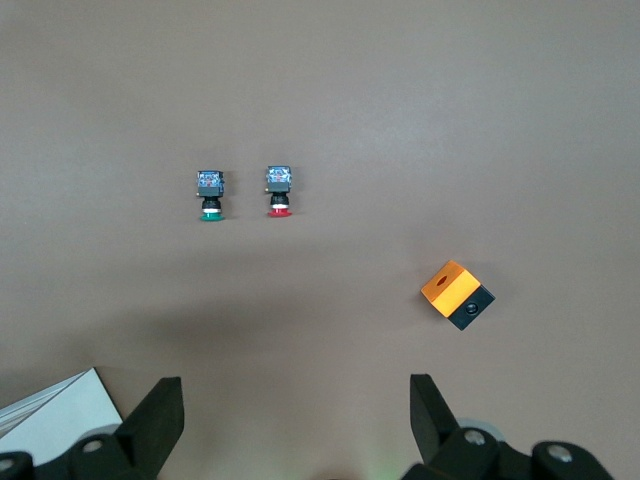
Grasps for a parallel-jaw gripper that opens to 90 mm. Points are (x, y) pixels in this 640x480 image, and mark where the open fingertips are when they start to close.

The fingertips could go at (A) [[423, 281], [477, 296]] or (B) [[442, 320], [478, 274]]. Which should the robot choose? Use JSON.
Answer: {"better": "B", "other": "finger_hits_object"}

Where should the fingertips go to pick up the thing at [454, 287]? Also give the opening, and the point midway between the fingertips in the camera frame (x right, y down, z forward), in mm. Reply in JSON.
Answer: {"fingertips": [[433, 310], [483, 281]], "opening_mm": 89, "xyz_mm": [211, 85, 601]}

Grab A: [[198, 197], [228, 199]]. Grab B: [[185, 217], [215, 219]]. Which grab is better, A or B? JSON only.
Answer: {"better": "A", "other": "finger_hits_object"}

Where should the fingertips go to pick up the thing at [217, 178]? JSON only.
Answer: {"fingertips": [[196, 194], [230, 195]]}

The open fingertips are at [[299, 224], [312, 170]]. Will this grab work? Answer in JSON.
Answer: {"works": false, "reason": "misses"}

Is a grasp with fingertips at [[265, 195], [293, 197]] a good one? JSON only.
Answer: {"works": true}

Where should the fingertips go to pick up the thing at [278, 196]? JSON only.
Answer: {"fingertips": [[262, 191], [297, 191]]}

